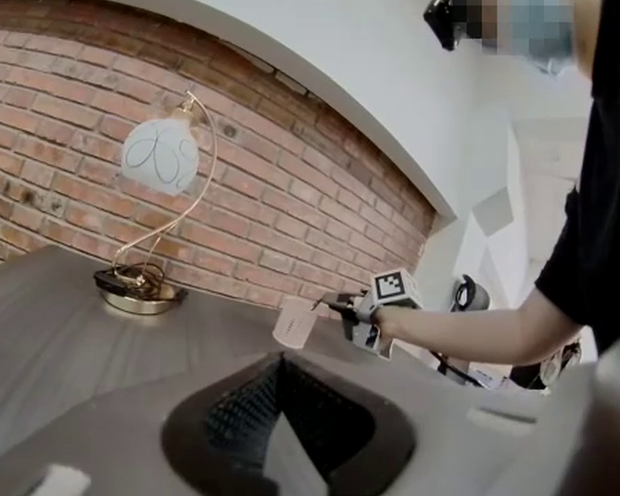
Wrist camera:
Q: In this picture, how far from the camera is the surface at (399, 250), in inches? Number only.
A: 38.3
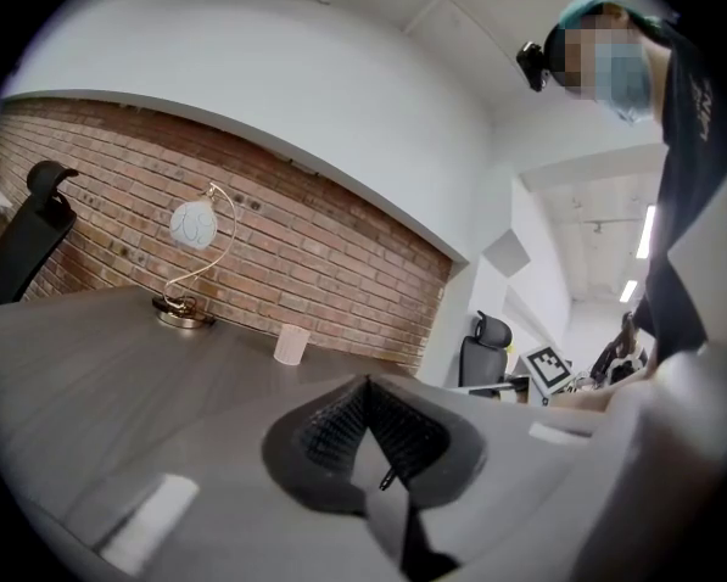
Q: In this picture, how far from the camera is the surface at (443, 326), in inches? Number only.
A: 38.7
